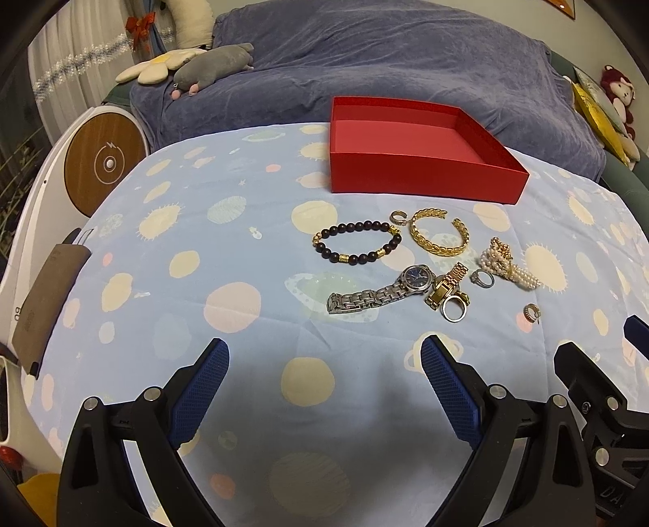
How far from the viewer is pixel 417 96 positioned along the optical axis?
0.66 m

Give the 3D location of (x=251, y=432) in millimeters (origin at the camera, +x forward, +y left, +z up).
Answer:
(130, 47, -101)

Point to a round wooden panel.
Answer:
[103, 162]

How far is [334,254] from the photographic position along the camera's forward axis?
206mm

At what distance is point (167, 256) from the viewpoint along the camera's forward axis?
0.734ft

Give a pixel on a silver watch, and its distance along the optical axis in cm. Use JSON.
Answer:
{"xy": [381, 291], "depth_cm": 18.4}

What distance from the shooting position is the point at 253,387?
0.487 feet

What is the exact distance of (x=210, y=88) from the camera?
2.500 feet

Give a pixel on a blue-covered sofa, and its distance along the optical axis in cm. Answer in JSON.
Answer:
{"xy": [365, 72], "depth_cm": 71.5}

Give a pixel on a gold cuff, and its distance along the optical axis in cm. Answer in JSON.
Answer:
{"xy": [440, 237], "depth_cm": 21.9}

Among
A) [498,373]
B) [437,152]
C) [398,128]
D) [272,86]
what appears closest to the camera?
[498,373]

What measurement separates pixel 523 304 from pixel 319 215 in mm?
212

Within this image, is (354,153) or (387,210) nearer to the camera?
(354,153)

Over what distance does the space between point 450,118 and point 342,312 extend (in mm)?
434

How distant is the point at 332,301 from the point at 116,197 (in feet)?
1.45

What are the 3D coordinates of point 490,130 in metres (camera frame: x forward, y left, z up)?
(0.657, -0.597, 0.516)

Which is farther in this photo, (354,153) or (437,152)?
(437,152)

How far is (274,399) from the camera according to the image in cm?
14.4

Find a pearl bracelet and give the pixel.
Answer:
(506, 267)

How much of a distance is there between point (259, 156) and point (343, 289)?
0.834ft

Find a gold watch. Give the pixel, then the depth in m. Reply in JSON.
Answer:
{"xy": [448, 284], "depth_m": 0.176}

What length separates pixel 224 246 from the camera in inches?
8.88

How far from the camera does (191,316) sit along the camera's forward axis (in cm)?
18.2
